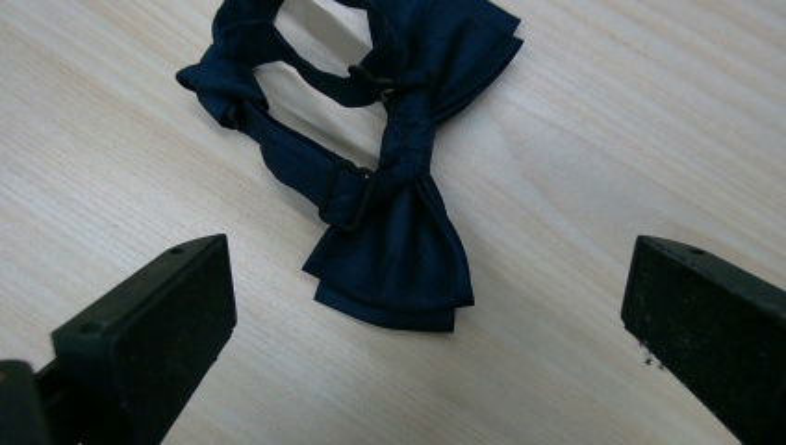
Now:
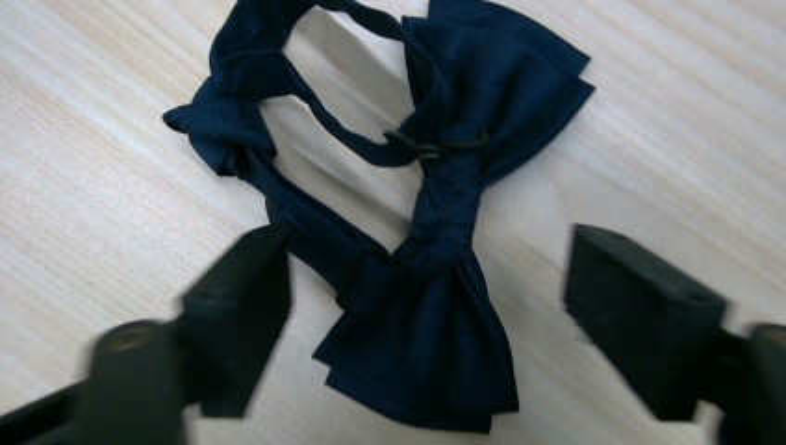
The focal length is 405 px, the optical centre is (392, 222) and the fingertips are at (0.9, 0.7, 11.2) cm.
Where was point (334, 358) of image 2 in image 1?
[321, 270]
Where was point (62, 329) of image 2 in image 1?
[92, 266]
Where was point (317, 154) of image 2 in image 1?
[302, 110]
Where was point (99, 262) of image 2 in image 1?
[122, 207]
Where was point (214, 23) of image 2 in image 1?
[214, 7]
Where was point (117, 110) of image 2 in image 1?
[137, 81]
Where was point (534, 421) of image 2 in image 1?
[492, 322]
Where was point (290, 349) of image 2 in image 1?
[283, 272]
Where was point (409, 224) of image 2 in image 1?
[377, 159]
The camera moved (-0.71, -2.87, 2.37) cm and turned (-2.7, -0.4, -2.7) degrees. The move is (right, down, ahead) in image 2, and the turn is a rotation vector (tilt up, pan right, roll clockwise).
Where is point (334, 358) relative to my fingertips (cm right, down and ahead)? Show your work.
Match in image 1: (321, 270)
Lens distortion: small
With the camera's turn undone = (321, 270) rotated by (2.7, 0.4, 2.7) degrees = (322, 247)
Parallax in y = 247 − 358 = -111 px
Pixels from centre = 247 − 222 = 25 px
Depth = (focal length × move down − pixels from centre × move ahead) / parallax = (405 × (-2.87) − 25 × 2.37) / (-111) = (-1162.35 − 59.25) / (-111) = -1221.6 / (-111) = 11.0 cm
Right of the camera = (x − centre x) × depth / focal length = (334 − 392) × 11.0 / 405 = -1.6 cm
Down from the camera = (y − centre y) × depth / focal length = (358 − 222) × 11.0 / 405 = 3.7 cm
From the fingertips = (right, down, depth) − fingertips = (-1.6, 3.7, 11.0) − (0.9, 0.7, 11.2) = (-2.5, 3.0, -0.2) cm
Between the fingers? no
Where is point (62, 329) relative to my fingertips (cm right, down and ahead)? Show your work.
Match in image 1: (92, 266)
Lens distortion: small
With the camera's turn undone = (92, 266) rotated by (2.7, 0.4, 2.7) degrees = (96, 233)
Parallax in y = 233 − 329 = -96 px
Pixels from centre = 233 − 222 = 11 px
Depth = (focal length × move down − pixels from centre × move ahead) / parallax = (405 × (-2.87) − 11 × 2.37) / (-96) = (-1162.35 − 26.07) / (-96) = -1188.42 / (-96) = 12.4 cm
Right of the camera = (x − centre x) × depth / focal length = (62 − 392) × 12.4 / 405 = -10.1 cm
Down from the camera = (y − centre y) × depth / focal length = (329 − 222) × 12.4 / 405 = 3.3 cm
From the fingertips = (right, down, depth) − fingertips = (-10.1, 3.3, 12.4) − (0.9, 0.7, 11.2) = (-11.0, 2.6, 1.2) cm
Between the fingers? no
